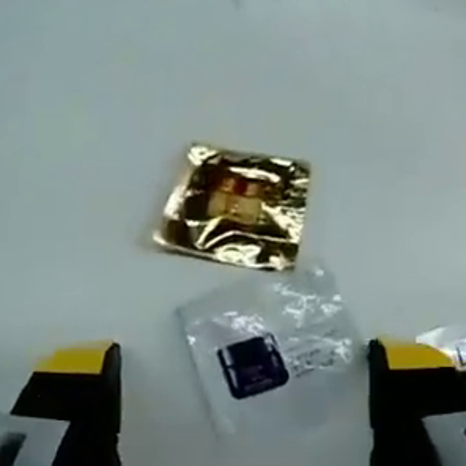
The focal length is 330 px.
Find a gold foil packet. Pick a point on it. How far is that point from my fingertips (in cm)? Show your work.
Where the fingertips would meet: at (227, 330), depth: about 12.4 cm
Gold foil packet: at (235, 210), depth: about 15.5 cm
Forward = object depth - fingertip depth = 15.5 - 12.4 = 3.1 cm
Right of the fingertips: about 0.3 cm
Down from the fingertips: about -4.7 cm
Total distance = sqrt(forward^2 + right^2 + down^2) = sqrt(3.1^2 + 0.3^2 + (-4.7)^2) = 5.6 cm
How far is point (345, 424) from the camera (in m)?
0.101
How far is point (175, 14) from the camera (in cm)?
27.3
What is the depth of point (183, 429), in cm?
10.3
